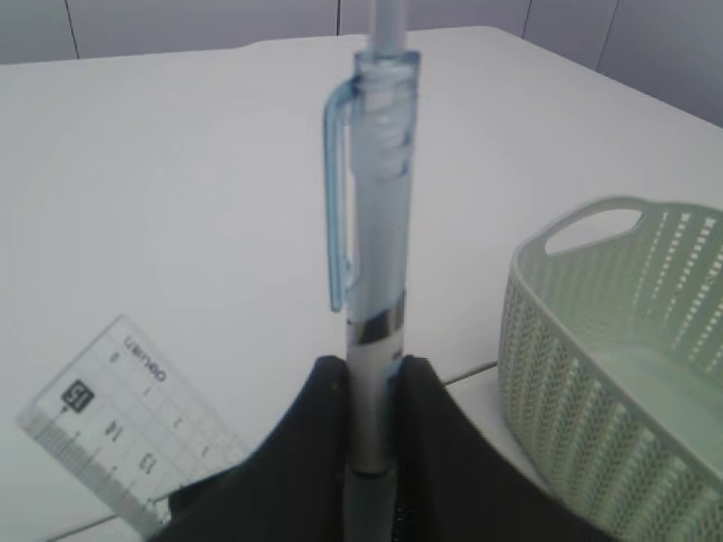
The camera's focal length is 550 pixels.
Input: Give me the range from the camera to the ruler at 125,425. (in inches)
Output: Maybe 4.6 inches.
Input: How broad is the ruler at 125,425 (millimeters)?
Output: That'd be about 37 millimeters.
